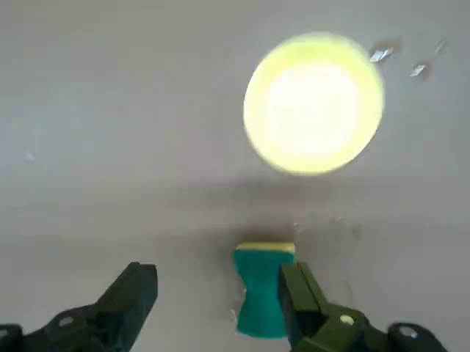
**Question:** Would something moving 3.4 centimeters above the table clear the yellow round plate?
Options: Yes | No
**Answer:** No

